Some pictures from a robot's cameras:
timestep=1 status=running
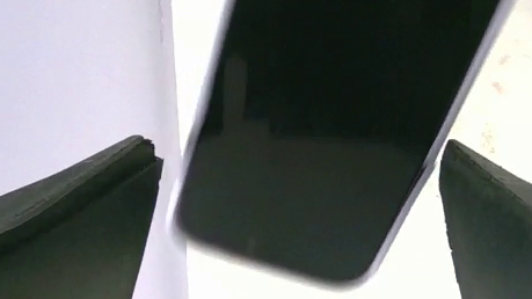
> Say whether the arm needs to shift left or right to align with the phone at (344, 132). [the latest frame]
Right
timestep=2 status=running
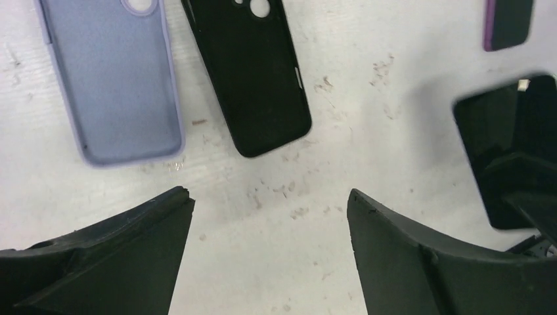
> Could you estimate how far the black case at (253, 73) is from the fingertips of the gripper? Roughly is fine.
130 millimetres
